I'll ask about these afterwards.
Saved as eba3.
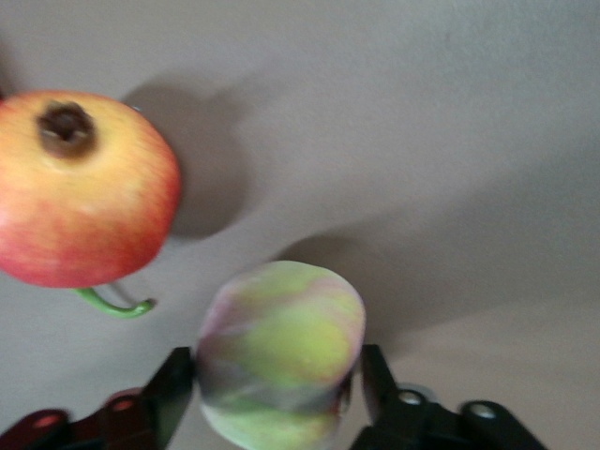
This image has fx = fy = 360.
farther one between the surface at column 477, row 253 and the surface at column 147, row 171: The surface at column 477, row 253
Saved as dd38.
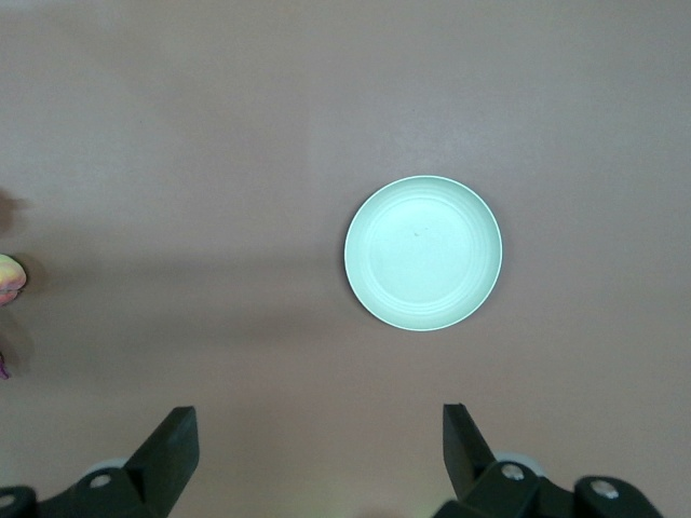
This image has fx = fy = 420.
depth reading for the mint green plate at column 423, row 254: 608 millimetres
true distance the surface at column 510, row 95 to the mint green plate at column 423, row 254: 250 millimetres
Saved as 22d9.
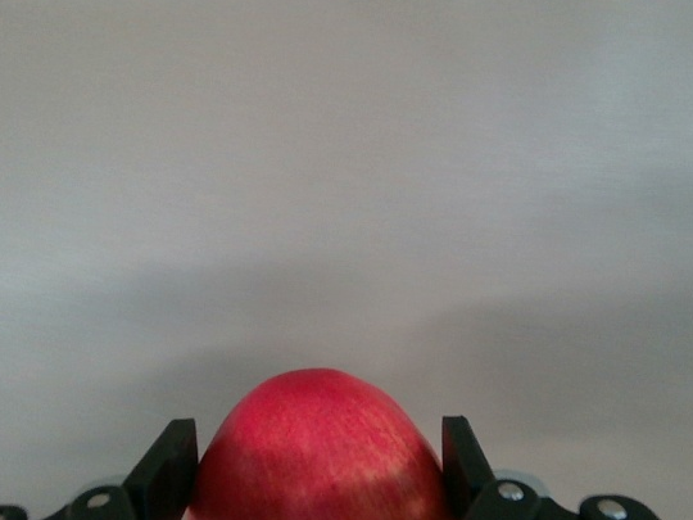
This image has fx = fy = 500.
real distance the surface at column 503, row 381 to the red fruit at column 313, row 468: 174 millimetres
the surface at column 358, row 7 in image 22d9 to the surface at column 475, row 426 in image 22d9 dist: 238 millimetres
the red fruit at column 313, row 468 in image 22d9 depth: 124 millimetres
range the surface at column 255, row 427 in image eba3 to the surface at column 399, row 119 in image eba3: 132 millimetres
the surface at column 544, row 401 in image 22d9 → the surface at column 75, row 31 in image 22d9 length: 335 millimetres
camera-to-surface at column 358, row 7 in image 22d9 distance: 266 millimetres
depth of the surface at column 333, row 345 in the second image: 640 millimetres
